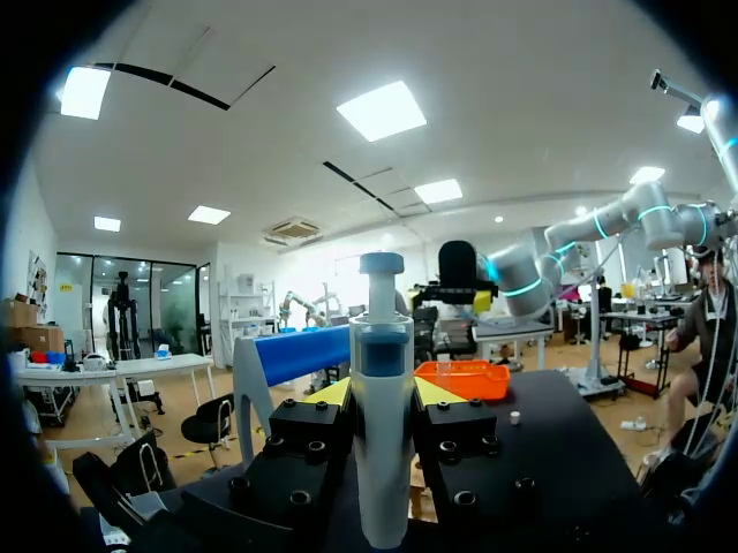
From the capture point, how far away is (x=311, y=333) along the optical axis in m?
0.394

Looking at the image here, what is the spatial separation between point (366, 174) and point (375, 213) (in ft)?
4.394

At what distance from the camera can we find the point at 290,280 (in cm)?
562.0

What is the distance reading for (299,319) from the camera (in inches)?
196.65

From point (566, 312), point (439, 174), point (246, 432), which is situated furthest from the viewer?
point (566, 312)

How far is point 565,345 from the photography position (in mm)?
3625

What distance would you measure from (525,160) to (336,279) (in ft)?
17.398

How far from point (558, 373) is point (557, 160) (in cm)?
295.5

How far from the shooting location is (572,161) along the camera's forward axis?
2.135 metres

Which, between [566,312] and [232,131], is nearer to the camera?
[232,131]

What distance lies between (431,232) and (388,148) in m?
2.930

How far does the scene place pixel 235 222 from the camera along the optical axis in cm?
353.7

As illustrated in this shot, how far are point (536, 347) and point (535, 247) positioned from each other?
2.298 metres

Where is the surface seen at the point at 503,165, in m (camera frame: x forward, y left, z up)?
(2.527, -1.544, 1.552)

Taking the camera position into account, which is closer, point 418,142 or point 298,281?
point 418,142

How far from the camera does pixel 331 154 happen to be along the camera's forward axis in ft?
7.414

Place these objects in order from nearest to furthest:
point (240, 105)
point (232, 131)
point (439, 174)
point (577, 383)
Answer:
point (240, 105) < point (232, 131) < point (577, 383) < point (439, 174)

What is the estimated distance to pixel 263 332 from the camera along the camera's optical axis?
4524 mm

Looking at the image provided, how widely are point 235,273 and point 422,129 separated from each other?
4.333 m

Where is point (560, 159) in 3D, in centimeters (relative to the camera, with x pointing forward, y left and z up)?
(216.1, -229.5, 164.3)

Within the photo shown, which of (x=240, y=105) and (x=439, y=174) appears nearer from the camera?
(x=240, y=105)

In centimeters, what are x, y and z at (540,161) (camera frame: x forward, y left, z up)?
(231.4, -202.2, 160.6)

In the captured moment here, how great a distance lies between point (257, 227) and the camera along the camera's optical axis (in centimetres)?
392.4
